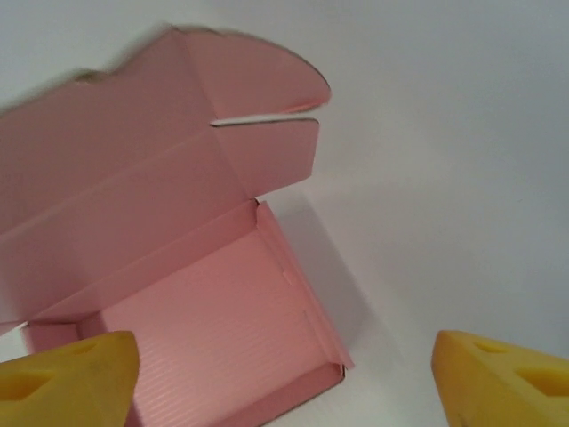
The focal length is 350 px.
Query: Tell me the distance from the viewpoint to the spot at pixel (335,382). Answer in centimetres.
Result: approximately 20.8cm
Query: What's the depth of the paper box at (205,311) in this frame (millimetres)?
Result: approximately 227mm
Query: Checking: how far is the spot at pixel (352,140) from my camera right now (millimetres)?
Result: approximately 252mm
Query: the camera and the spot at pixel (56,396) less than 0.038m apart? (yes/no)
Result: no
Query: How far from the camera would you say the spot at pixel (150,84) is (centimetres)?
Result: approximately 8.7cm
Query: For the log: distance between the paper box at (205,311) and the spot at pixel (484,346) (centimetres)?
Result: approximately 18.0cm
